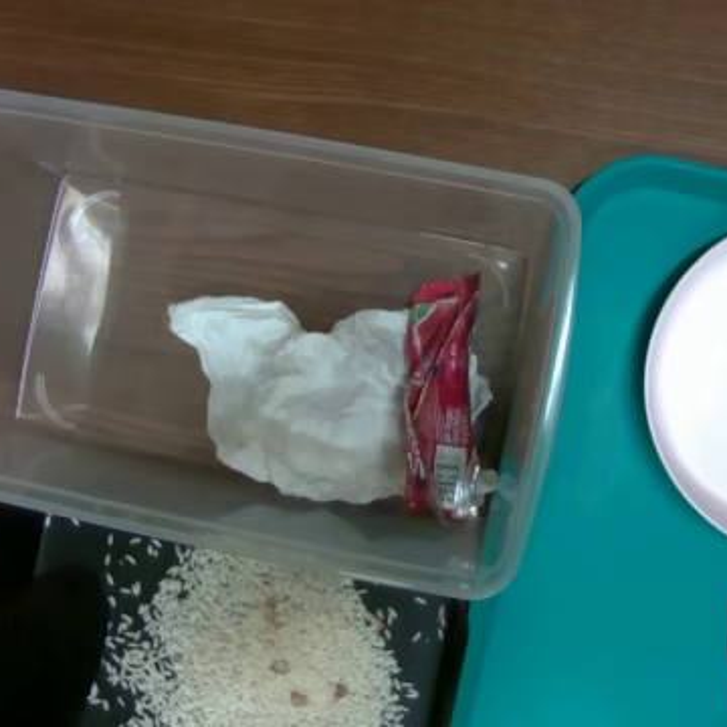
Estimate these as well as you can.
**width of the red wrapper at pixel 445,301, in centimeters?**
3.5 cm

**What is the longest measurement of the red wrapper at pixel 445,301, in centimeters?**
12.9 cm

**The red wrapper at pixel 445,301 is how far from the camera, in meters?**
0.362 m

